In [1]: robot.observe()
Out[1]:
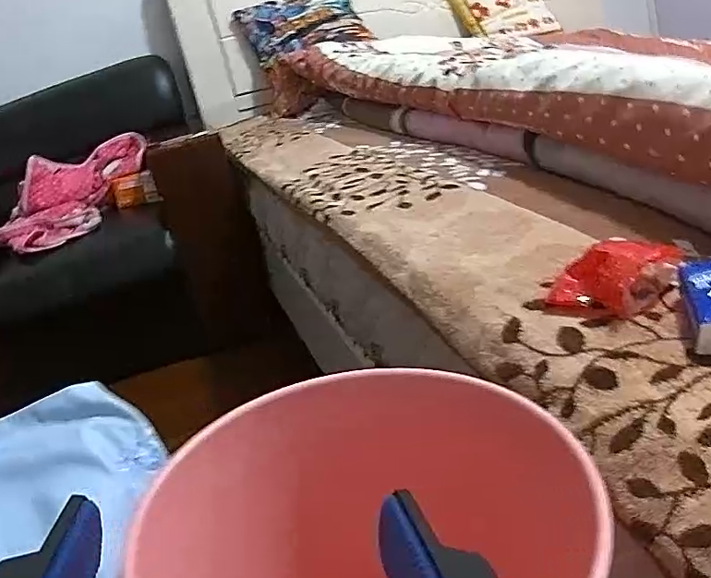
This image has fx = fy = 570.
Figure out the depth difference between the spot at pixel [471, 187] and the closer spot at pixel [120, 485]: 36.1 centimeters
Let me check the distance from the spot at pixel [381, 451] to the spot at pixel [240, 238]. 106.1 centimeters
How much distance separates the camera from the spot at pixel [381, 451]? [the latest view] 33.3 centimeters
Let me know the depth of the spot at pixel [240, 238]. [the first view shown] 133.1 centimeters
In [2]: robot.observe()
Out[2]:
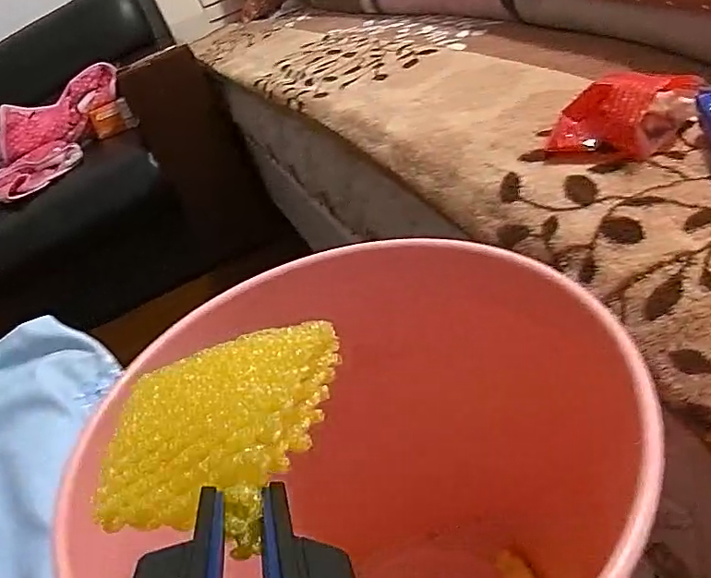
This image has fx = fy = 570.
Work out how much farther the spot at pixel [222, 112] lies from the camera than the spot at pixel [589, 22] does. 72.1 centimeters
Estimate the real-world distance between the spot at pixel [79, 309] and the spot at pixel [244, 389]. 130.1 centimeters
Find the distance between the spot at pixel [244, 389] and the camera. 13.1 centimeters
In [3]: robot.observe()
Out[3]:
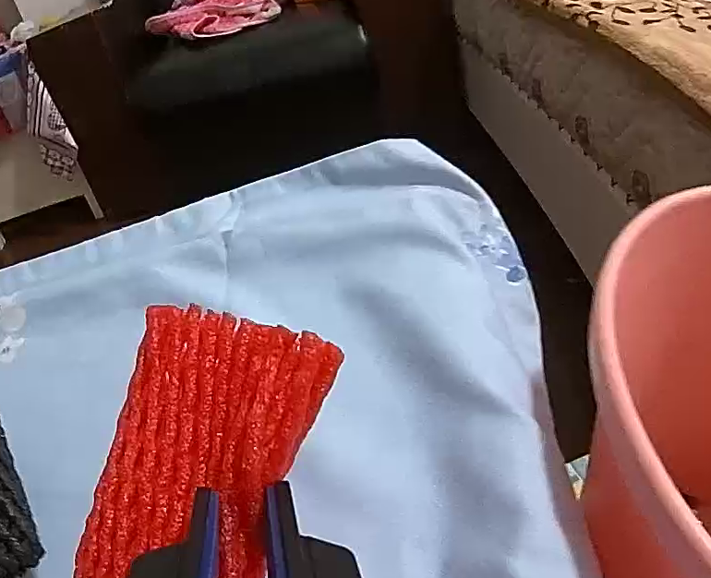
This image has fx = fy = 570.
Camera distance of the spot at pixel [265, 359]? 12.7 centimeters
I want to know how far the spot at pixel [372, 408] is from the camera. 20.9 centimeters
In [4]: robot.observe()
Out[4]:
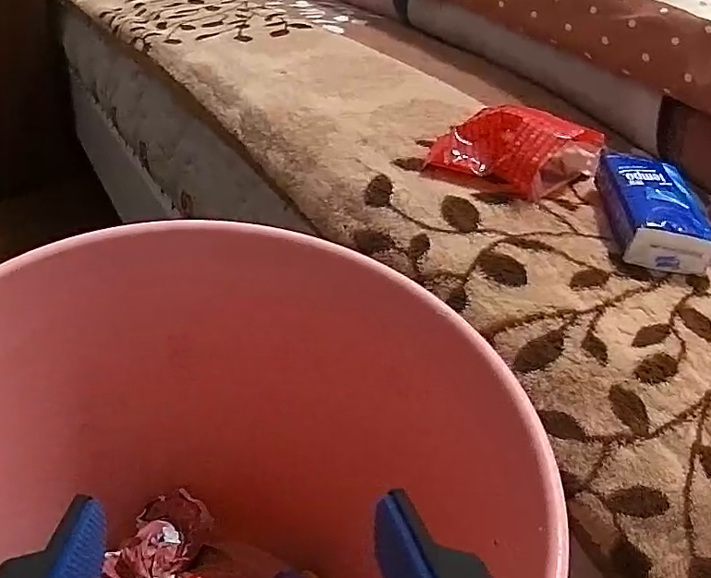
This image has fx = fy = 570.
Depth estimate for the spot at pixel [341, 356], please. 22.4 centimeters
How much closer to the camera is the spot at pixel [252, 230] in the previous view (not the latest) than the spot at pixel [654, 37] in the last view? 4.7 centimeters
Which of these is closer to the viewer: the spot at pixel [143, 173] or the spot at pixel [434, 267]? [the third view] the spot at pixel [434, 267]
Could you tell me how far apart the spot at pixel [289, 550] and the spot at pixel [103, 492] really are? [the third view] 6.4 centimeters
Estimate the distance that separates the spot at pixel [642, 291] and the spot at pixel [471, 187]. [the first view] 33.5 centimeters
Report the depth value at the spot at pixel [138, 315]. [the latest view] 22.0 centimeters
